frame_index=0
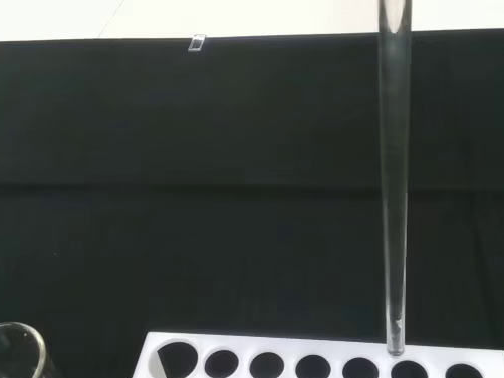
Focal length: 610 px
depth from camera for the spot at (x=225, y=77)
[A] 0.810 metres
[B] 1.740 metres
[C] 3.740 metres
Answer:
[A] 0.810 metres
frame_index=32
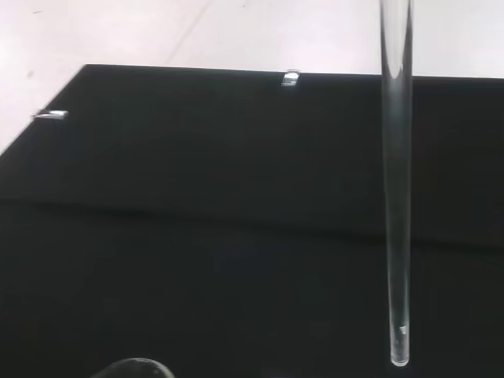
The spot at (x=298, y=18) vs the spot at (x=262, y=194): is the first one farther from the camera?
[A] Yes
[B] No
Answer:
[A] Yes
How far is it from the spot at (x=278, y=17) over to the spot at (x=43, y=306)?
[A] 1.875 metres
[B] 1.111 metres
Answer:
[A] 1.875 metres
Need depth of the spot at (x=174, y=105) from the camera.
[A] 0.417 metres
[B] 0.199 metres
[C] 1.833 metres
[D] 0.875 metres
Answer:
[D] 0.875 metres
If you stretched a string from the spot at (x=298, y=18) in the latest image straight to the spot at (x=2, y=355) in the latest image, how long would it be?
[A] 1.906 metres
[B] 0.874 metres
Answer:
[A] 1.906 metres
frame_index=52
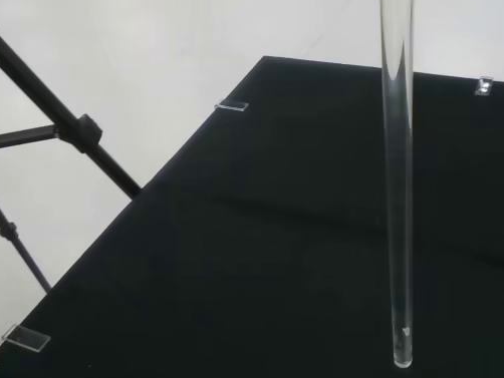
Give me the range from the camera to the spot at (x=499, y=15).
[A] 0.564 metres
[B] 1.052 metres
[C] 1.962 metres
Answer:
[C] 1.962 metres
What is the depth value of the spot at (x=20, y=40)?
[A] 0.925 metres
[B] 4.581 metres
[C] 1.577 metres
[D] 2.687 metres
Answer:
[D] 2.687 metres
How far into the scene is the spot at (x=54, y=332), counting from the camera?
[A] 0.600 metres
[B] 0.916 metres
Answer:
[A] 0.600 metres
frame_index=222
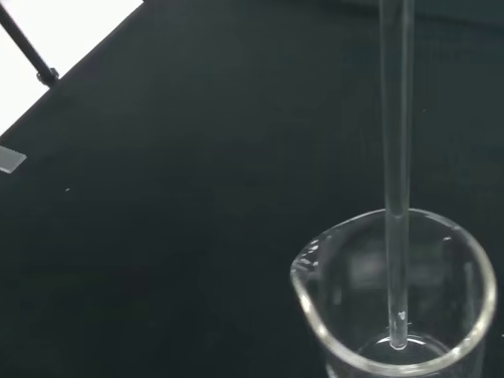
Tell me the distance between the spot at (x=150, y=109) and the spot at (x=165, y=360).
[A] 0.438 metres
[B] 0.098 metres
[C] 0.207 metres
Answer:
[C] 0.207 metres
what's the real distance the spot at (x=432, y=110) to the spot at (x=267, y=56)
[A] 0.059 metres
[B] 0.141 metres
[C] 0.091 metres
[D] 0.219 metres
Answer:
[B] 0.141 metres
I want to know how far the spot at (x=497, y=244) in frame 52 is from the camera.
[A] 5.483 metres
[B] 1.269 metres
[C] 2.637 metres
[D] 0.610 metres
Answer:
[D] 0.610 metres
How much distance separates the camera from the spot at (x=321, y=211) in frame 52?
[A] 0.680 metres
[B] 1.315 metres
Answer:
[A] 0.680 metres
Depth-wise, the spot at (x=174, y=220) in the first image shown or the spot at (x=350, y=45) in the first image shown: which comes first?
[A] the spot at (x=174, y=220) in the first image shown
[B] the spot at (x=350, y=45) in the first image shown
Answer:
[A] the spot at (x=174, y=220) in the first image shown
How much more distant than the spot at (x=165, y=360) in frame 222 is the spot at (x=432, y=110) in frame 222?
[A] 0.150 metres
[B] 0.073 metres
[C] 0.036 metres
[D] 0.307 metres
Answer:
[B] 0.073 metres
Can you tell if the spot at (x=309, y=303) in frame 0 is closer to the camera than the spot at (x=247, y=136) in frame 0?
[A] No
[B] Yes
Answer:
[B] Yes
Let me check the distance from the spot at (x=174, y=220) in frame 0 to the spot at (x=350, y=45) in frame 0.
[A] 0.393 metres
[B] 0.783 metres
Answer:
[A] 0.393 metres
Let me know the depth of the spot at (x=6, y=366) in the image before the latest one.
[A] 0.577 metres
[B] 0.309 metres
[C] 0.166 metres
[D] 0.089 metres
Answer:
[A] 0.577 metres
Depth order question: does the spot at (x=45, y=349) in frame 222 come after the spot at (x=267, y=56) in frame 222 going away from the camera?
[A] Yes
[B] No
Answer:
[B] No
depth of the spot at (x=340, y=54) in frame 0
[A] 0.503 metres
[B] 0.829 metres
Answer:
[B] 0.829 metres
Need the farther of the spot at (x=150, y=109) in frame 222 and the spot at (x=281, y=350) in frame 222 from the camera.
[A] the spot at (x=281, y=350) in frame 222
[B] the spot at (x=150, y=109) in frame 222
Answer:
[B] the spot at (x=150, y=109) in frame 222
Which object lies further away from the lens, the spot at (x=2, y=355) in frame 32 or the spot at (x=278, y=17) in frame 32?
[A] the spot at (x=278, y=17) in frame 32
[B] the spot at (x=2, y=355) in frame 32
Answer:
[A] the spot at (x=278, y=17) in frame 32
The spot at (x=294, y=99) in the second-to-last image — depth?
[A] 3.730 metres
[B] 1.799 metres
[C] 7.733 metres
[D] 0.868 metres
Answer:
[D] 0.868 metres
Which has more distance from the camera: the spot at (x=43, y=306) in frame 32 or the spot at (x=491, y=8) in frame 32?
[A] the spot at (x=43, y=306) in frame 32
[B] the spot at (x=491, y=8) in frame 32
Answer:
[B] the spot at (x=491, y=8) in frame 32
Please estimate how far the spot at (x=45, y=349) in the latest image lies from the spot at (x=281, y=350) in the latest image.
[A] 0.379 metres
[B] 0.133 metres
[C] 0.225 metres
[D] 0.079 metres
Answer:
[B] 0.133 metres
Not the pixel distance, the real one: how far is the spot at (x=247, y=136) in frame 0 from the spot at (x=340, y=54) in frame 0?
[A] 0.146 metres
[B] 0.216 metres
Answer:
[B] 0.216 metres
